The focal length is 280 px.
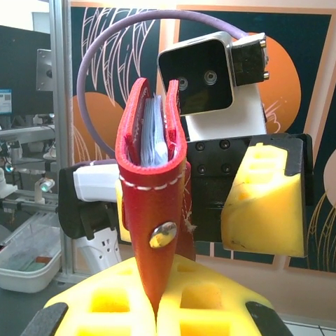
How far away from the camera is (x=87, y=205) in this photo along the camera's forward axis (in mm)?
454

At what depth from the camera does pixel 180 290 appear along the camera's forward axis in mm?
69

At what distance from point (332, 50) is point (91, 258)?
0.640 meters

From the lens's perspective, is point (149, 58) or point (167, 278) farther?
point (149, 58)

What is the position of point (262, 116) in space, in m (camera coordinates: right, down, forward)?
(0.058, -0.032, 0.175)

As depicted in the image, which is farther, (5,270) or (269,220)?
(5,270)

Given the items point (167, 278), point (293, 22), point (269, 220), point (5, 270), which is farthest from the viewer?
point (5, 270)

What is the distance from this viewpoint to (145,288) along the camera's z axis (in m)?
0.067

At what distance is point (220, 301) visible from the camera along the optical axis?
6.6 centimetres

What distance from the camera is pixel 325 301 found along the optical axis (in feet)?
2.574

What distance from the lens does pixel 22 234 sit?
2.742 ft

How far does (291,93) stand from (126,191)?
0.668m

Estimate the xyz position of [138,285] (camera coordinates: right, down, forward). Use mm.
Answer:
(-8, 30, 70)

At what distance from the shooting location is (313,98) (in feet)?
2.095

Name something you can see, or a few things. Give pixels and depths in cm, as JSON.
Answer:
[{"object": "red leather", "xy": [152, 204], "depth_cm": 5.8}]

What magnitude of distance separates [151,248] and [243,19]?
654 mm

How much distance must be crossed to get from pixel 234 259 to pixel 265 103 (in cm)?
42.3

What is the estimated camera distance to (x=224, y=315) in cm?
5.9
